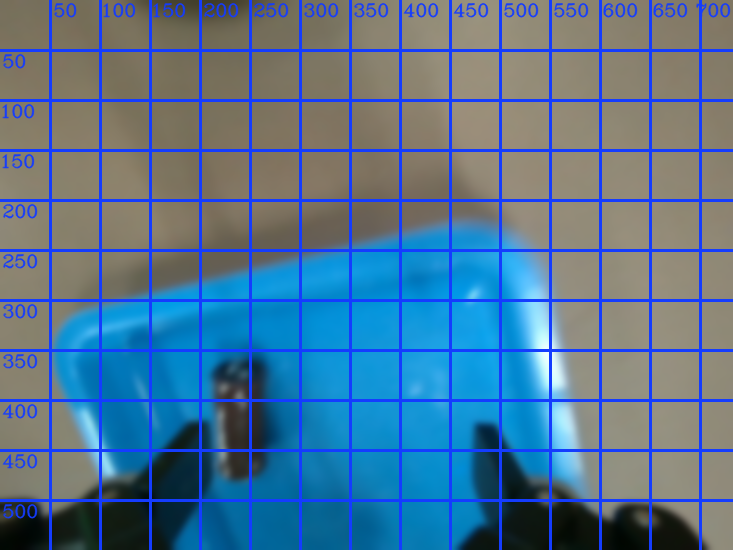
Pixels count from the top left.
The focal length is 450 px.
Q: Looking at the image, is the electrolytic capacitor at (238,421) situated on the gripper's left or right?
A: Left
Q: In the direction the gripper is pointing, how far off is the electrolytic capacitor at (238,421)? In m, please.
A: 0.074 m
